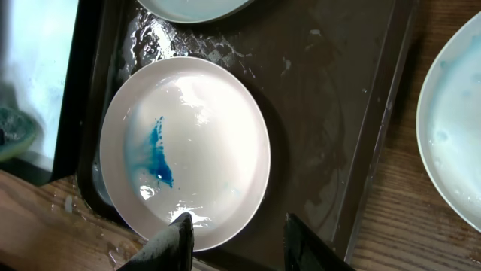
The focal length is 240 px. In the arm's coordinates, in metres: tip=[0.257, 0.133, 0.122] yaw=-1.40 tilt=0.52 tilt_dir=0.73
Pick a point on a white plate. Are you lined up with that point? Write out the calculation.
White plate: at (184, 109)
Where the gripper would land: (281, 174)
Error right in the image ≈ -0.097 m
Error up in the image ≈ 0.061 m
Image right, in the arm's axes = (cos(yaw), sin(yaw)) = (cos(-1.40), sin(-1.40)) = (0.170, -0.985)
Image up, in the arm's axes = (-sin(yaw), cos(yaw)) = (0.985, 0.170)
Move = error right × image right + error up × image up = -0.097 × (0.170, -0.985) + 0.061 × (0.985, 0.170) = (0.044, 0.106) m
Target = tip + move = (0.257, 0.133) + (0.044, 0.106) = (0.301, 0.239) m
Distance to move = √(0.044² + 0.106²) = 0.115 m
Lined up (within 0.02 m)? 0.115 ≥ 0.02, so no
